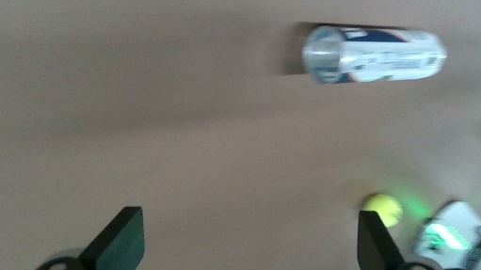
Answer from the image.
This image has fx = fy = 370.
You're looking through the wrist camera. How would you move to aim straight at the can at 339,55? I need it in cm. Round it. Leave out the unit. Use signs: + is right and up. +9, +8
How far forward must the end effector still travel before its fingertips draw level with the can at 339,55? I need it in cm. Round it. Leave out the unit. 30
